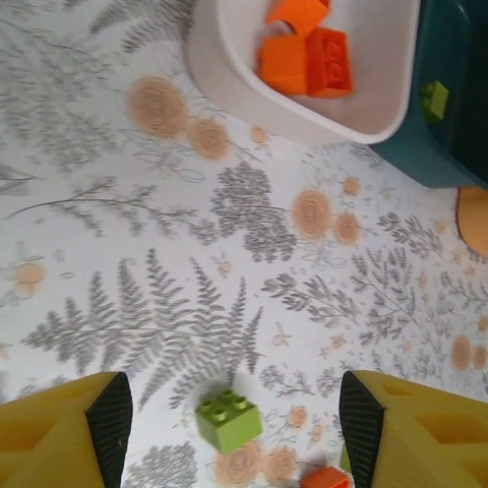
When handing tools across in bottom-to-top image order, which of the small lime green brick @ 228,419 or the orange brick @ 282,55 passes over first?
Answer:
the small lime green brick
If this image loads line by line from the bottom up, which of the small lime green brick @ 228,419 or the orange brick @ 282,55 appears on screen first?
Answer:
the small lime green brick
